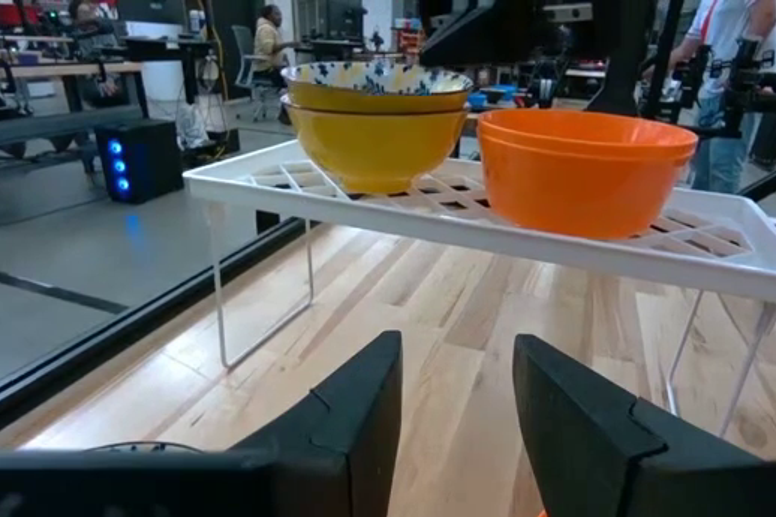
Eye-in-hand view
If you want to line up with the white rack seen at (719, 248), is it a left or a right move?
right
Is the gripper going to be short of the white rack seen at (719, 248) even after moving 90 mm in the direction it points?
Yes.
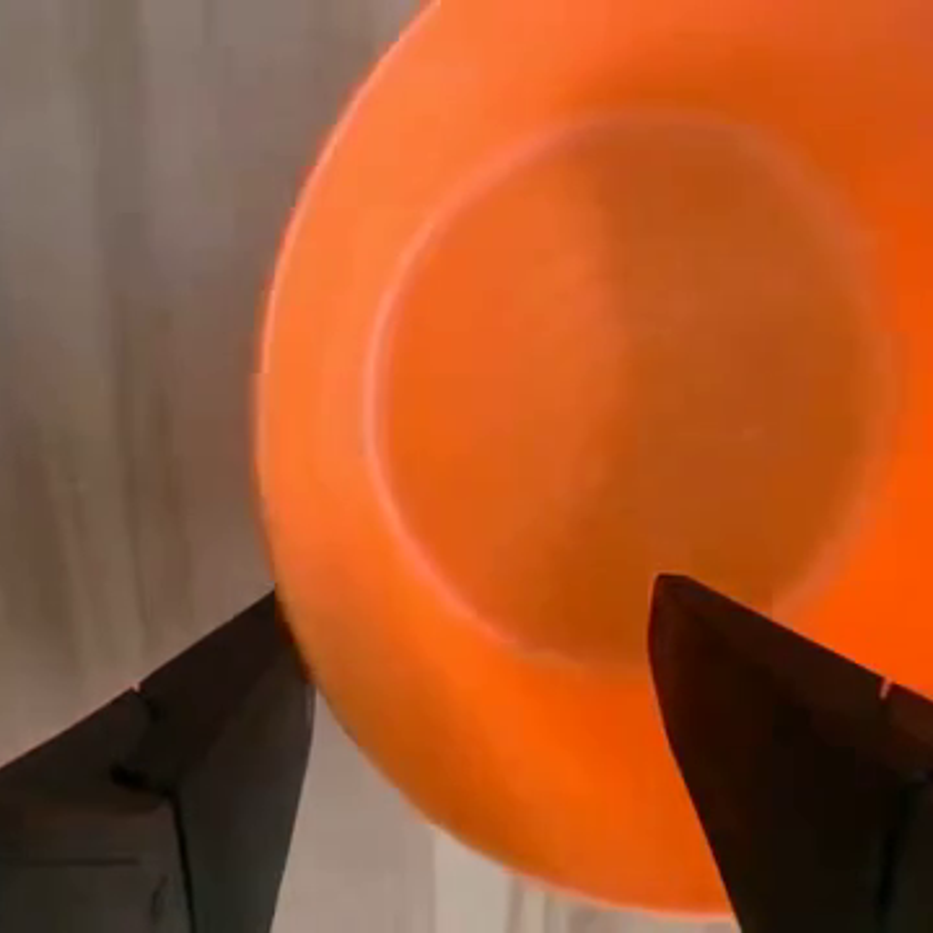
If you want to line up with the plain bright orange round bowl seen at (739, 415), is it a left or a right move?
right
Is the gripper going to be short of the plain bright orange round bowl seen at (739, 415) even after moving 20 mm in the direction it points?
Yes.
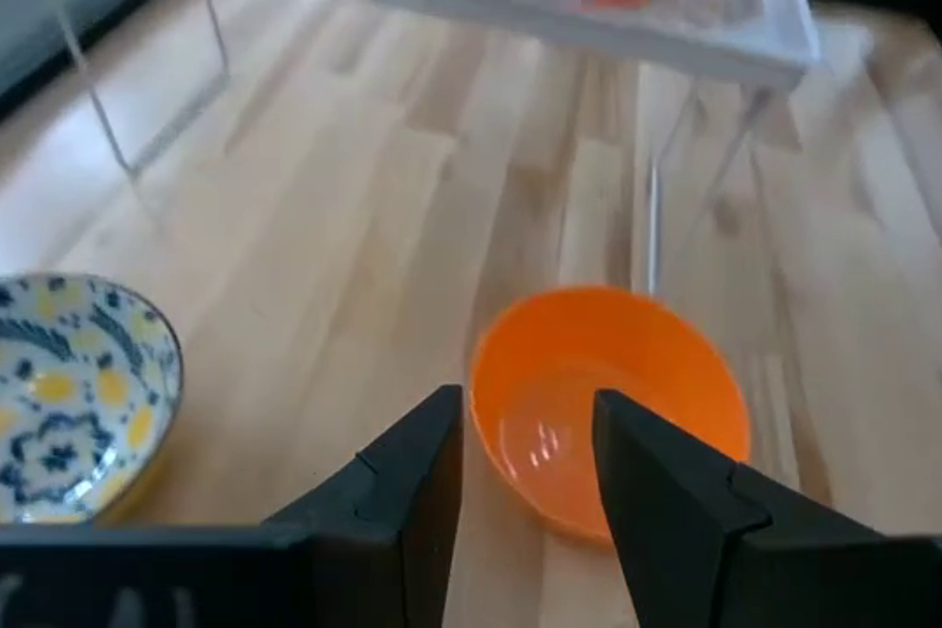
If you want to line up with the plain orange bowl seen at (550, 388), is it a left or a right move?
right
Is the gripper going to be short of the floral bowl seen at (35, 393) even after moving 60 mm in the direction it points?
Yes.
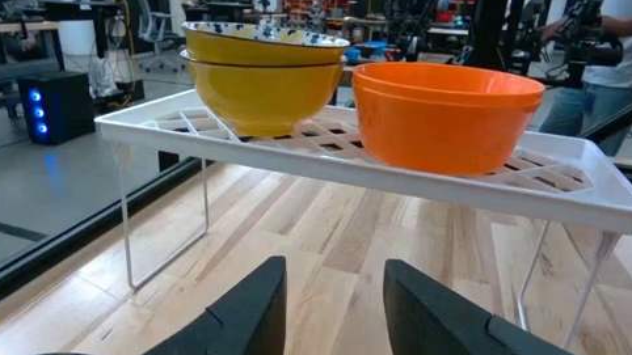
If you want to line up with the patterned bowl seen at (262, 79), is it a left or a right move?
left
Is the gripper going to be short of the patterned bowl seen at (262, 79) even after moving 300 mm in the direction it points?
No.
